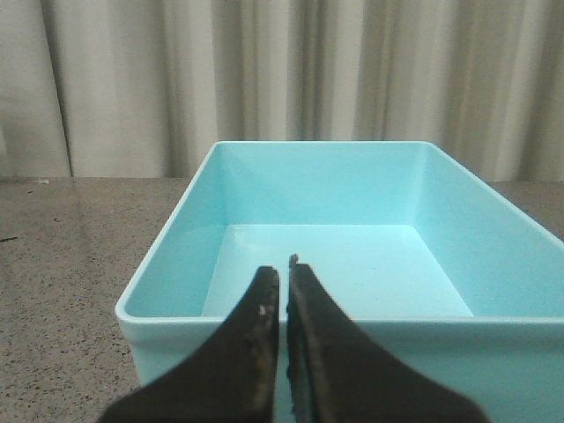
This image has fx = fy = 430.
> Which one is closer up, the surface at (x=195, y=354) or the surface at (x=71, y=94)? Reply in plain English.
That's the surface at (x=195, y=354).
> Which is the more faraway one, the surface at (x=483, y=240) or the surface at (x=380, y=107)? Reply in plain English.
The surface at (x=380, y=107) is the farther one.
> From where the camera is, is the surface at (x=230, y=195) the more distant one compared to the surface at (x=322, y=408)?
Yes
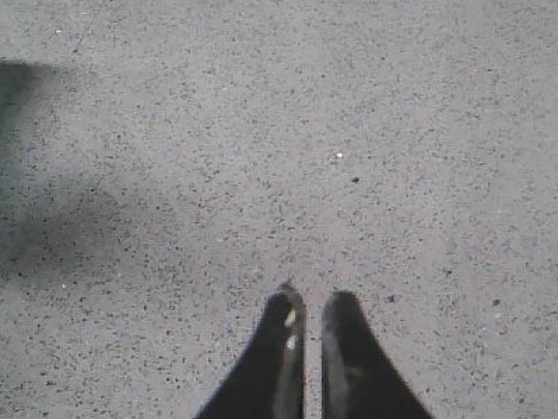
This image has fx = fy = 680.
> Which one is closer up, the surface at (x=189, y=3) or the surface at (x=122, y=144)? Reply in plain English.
That's the surface at (x=122, y=144).
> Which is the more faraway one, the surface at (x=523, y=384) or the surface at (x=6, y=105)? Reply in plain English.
The surface at (x=6, y=105) is the farther one.
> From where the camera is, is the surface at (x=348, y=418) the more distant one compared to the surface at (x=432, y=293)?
No
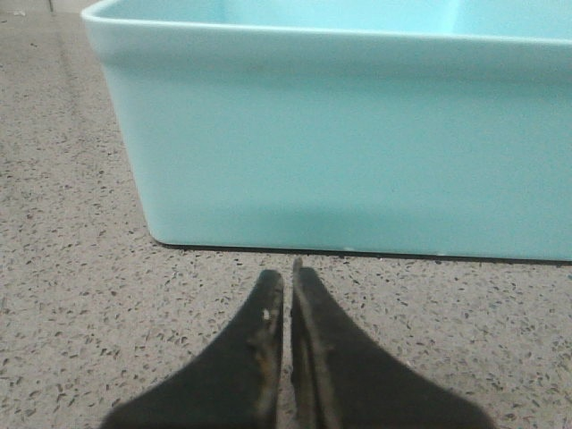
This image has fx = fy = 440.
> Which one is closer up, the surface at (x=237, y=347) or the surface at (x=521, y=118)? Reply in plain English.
That's the surface at (x=237, y=347).
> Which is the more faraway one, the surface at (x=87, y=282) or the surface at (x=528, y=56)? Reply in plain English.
The surface at (x=87, y=282) is the farther one.
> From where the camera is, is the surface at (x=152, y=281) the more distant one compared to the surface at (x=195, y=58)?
Yes
